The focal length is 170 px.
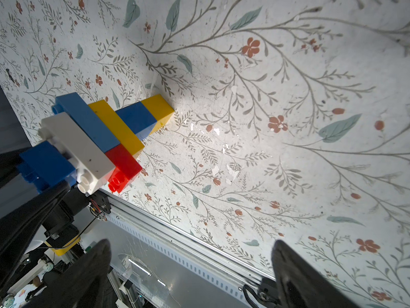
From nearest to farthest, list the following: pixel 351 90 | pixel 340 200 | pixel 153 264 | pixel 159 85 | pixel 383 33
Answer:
pixel 383 33 → pixel 351 90 → pixel 340 200 → pixel 159 85 → pixel 153 264

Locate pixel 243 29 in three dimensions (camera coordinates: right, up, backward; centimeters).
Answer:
(3.5, 10.9, -16.3)

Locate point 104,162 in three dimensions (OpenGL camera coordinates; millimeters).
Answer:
(-82, -6, -133)

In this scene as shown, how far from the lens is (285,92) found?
0.173 m

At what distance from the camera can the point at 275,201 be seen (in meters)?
0.235

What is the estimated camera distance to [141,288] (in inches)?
27.31

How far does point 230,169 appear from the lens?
242 millimetres

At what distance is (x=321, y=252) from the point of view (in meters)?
0.240

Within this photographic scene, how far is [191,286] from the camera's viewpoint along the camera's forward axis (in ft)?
1.527

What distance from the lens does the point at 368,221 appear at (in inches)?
7.74

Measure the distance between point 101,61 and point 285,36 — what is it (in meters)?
0.252

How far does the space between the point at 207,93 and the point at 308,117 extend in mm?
108

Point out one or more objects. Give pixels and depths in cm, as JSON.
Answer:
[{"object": "blue building block", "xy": [103, 127], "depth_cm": 14.8}]

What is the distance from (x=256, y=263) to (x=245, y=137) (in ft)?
0.724

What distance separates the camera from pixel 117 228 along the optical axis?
1.721 feet

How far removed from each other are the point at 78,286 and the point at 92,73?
0.987 ft

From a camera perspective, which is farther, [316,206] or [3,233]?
[316,206]

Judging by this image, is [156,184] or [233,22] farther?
[156,184]
